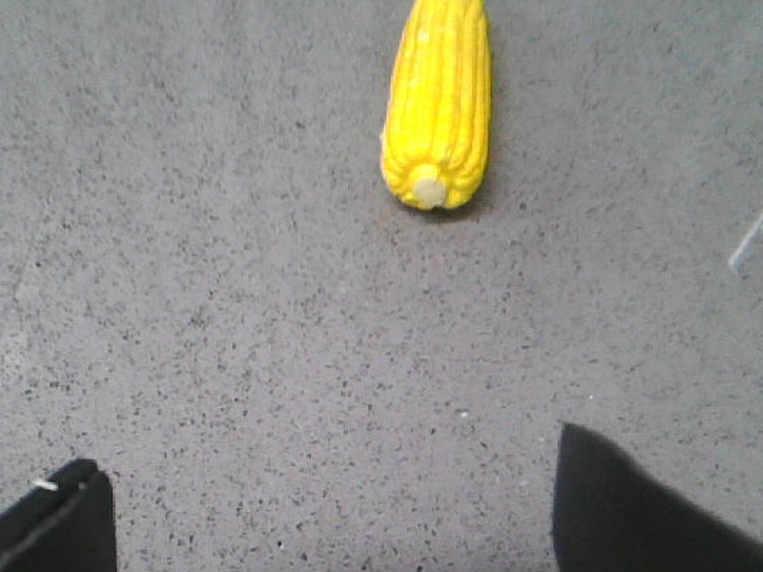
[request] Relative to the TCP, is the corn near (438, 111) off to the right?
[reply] yep
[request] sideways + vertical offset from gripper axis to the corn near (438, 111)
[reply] To center the corn near (438, 111) on the tool axis, the gripper moves 4.7 cm to the right and 4.4 cm up.
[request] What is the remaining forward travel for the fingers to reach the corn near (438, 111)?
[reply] In the gripper's forward direction, the gap from the tips to the corn near (438, 111) measures 23.7 cm.
